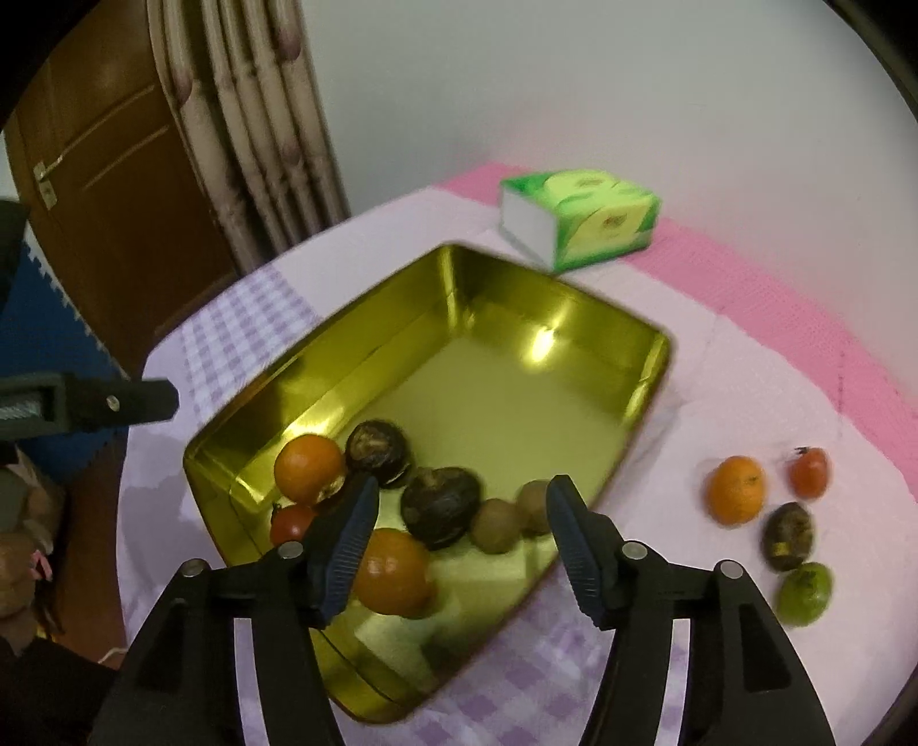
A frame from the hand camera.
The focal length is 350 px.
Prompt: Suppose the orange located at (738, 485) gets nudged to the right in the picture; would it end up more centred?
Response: No

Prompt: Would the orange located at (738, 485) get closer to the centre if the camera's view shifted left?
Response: No

